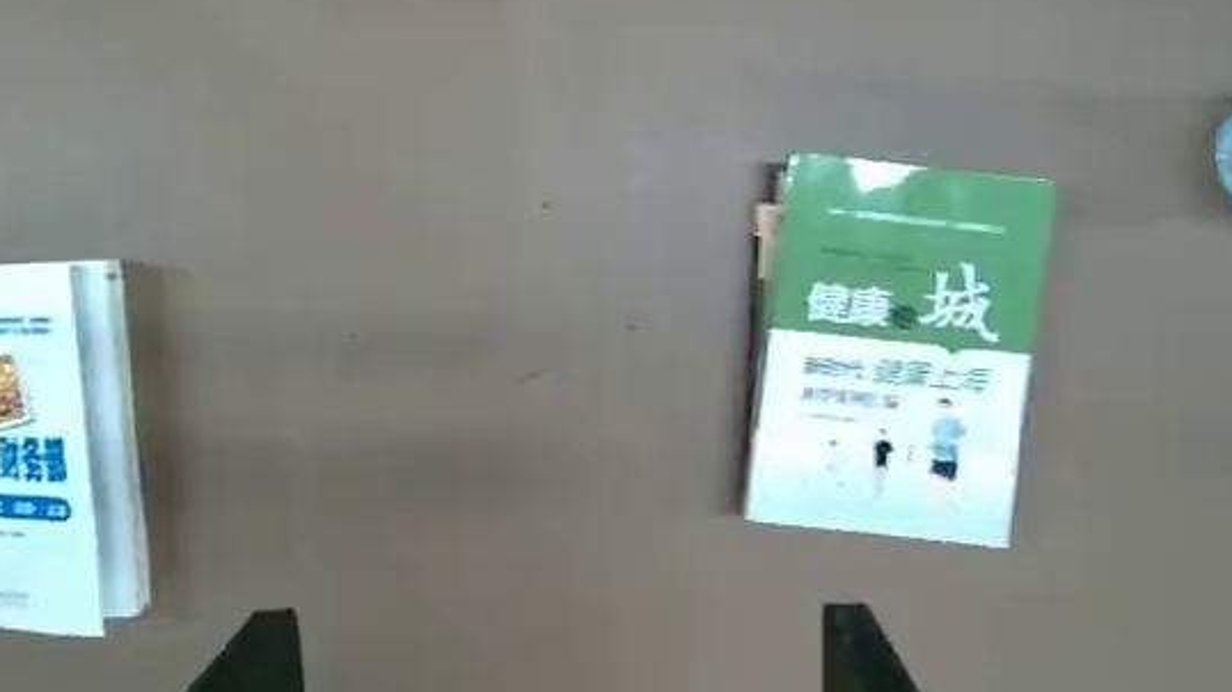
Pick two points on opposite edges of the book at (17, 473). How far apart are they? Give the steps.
True span ≈ 23.7 cm
Edges: (17, 264), (17, 628)
Span in pixels = 628 − 264 = 364 px
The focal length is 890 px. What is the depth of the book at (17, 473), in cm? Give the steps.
Depth = focal length × true span ÷ span in pixels = 890 × 23.7 ÷ 364 = 57.9 cm
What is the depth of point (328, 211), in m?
0.596
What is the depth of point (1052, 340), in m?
0.613
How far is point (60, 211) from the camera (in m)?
0.591
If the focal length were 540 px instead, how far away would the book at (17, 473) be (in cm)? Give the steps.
Depth = focal length × true span ÷ span in pixels = 540 × 23.7 ÷ 364 = 35.2 cm
